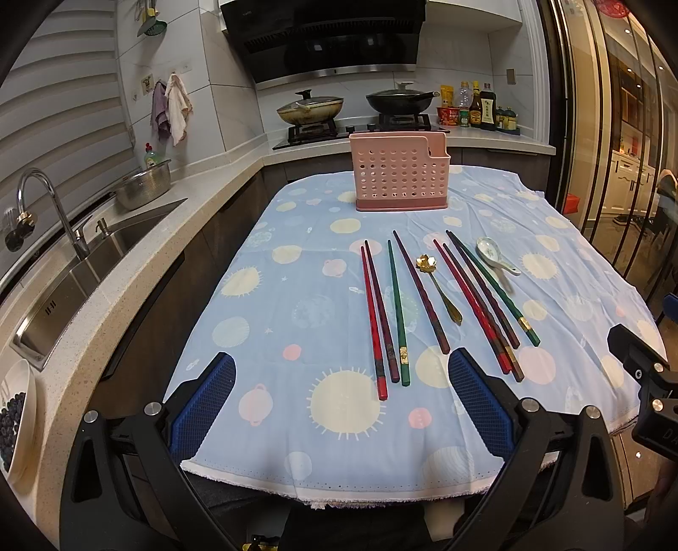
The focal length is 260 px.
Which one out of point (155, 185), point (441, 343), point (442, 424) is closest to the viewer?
point (442, 424)

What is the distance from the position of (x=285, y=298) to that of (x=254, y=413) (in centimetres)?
15.6

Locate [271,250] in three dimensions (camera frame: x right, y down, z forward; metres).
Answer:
(-0.110, -0.040, 0.416)

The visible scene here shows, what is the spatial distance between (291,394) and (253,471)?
8.1cm

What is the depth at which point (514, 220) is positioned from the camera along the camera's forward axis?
41.1 centimetres

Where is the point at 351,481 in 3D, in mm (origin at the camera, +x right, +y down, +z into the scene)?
(9, 152, 149)

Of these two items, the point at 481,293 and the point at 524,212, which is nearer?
the point at 481,293

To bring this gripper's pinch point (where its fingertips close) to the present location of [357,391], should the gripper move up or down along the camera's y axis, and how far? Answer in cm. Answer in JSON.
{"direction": "down", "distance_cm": 6.7}

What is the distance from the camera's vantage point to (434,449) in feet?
0.52

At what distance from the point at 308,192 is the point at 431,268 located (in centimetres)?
40.6

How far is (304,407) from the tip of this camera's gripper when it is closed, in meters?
0.11

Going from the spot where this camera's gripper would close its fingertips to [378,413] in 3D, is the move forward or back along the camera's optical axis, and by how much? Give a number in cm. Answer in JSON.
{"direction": "forward", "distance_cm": 6.2}

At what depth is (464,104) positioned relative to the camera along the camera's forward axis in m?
1.13

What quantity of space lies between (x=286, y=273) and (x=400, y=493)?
0.30m

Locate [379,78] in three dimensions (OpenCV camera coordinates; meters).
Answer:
(0.226, -1.102, 1.143)

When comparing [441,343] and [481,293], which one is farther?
[481,293]

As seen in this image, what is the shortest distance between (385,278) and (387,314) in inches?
2.47

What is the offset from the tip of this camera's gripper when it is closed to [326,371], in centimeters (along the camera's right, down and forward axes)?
(-1.2, 5.5, 10.3)

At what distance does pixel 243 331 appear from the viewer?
286 millimetres

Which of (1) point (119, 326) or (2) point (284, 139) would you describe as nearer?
(1) point (119, 326)

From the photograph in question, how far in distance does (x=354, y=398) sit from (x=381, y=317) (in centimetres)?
9.8

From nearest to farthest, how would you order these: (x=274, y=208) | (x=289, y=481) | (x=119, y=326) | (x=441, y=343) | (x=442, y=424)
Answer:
(x=289, y=481)
(x=442, y=424)
(x=441, y=343)
(x=119, y=326)
(x=274, y=208)

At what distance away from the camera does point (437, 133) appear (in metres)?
0.43

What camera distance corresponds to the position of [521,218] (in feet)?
1.36

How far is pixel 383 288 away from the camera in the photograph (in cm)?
31.6

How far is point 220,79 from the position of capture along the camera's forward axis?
2.533ft

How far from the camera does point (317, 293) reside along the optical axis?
32.4cm
